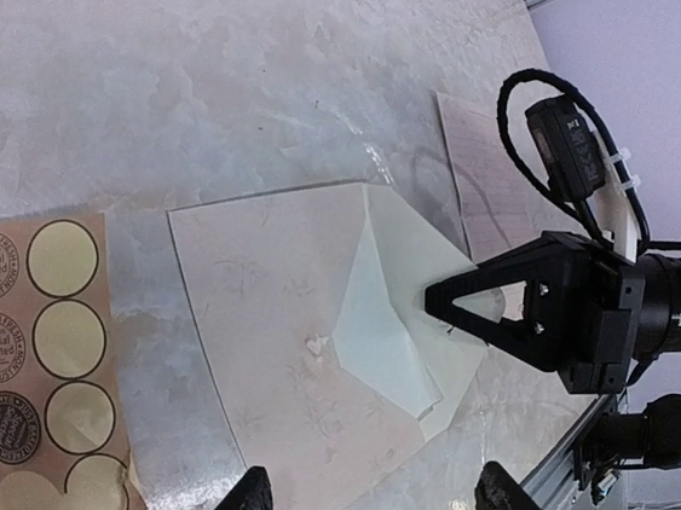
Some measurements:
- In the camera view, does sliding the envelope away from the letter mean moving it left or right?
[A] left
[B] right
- [A] left
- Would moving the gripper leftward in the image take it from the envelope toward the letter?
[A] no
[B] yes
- [A] no
